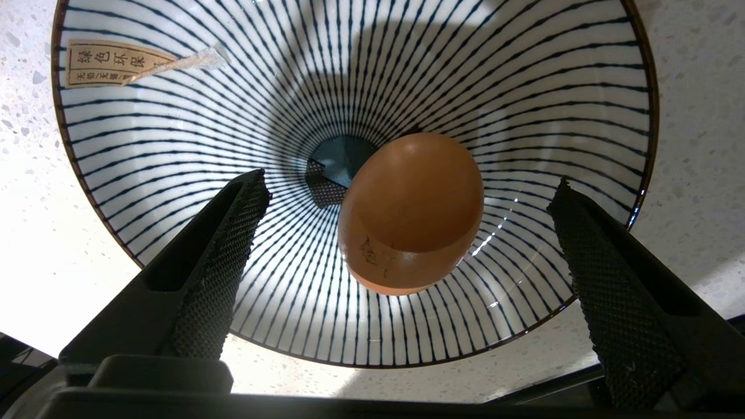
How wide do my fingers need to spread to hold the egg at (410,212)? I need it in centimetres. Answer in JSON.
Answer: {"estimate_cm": 4.1}
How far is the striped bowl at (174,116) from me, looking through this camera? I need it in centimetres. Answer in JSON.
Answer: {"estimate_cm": 13.3}
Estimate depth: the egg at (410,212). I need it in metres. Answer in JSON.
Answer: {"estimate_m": 0.103}
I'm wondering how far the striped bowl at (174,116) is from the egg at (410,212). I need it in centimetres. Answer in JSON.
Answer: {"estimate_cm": 9.3}
